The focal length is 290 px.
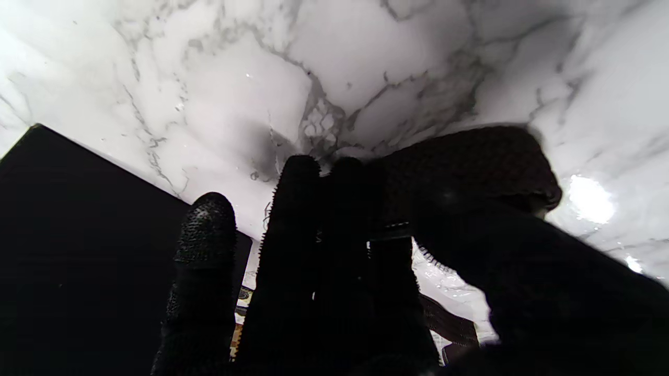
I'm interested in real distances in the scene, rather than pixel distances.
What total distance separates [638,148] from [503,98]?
71mm

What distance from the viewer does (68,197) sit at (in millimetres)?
145

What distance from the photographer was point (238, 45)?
10.1cm

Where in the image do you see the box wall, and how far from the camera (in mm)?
[78,250], 142 mm

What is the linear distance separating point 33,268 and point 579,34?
0.762 ft

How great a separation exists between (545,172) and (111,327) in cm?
21.0

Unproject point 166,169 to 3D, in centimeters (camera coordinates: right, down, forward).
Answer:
(-9.2, -1.2, 16.4)

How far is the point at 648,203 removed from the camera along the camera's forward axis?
15.0 cm

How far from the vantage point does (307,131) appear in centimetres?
13.0

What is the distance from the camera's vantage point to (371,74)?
105 mm

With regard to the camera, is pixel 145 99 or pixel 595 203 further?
pixel 595 203

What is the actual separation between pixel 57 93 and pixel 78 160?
0.04 metres

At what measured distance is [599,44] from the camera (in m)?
0.09

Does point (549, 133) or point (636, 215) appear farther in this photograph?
point (636, 215)

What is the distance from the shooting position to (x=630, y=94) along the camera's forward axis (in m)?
0.10

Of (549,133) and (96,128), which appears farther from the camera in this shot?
(96,128)

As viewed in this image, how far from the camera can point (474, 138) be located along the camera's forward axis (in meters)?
0.12

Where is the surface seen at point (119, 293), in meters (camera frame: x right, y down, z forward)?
(-0.110, 0.054, 0.150)
